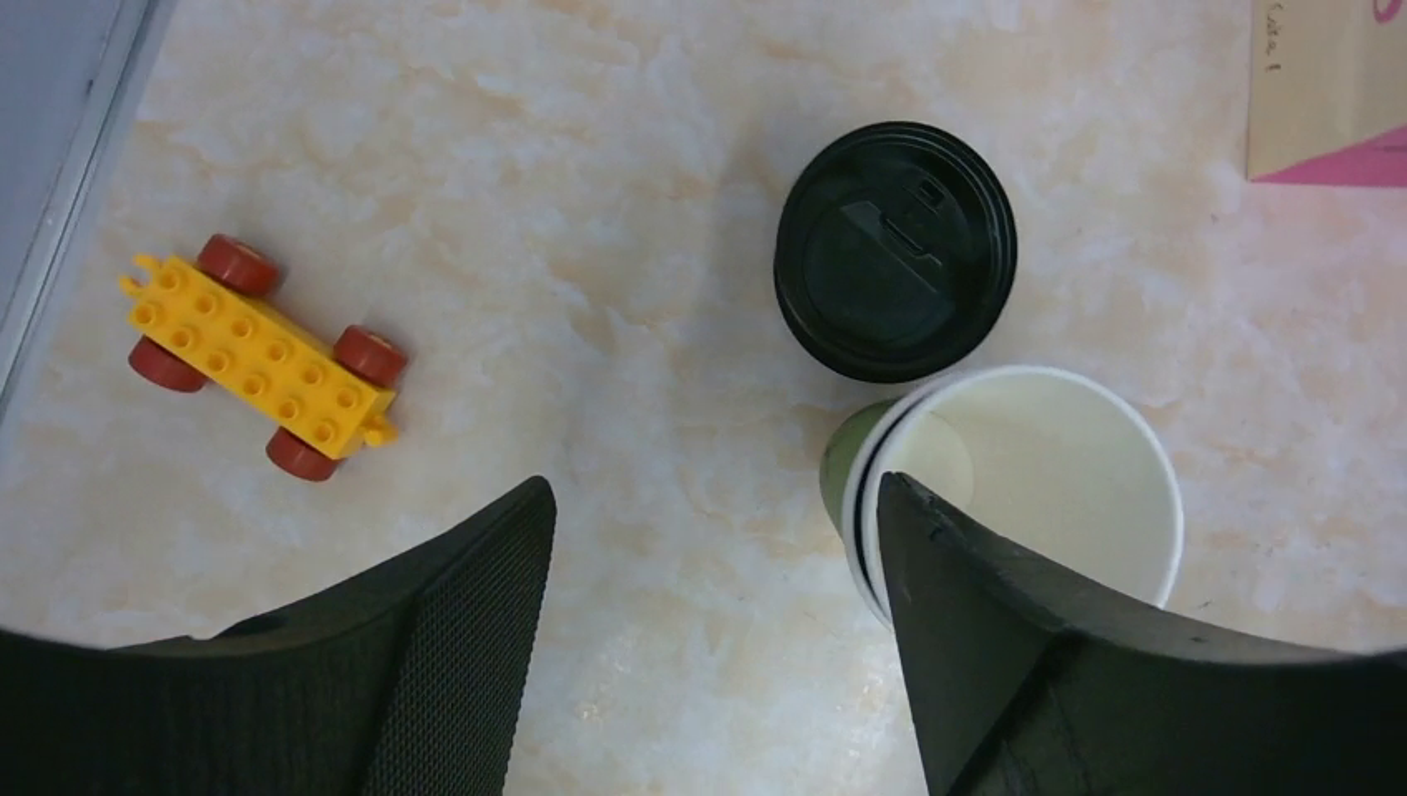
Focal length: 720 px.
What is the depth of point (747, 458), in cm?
31.5
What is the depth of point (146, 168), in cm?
30.0
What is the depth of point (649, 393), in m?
0.31
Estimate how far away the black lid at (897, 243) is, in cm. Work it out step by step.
Actual size ≈ 9.7 cm
Edges: (878, 382), (915, 123)
Apparent size = √((915 - 878)² + (382 - 123)²) = 262 px
Depth = focal length × actual size / apparent size = 720 × 9.7 / 262 = 26.7 cm
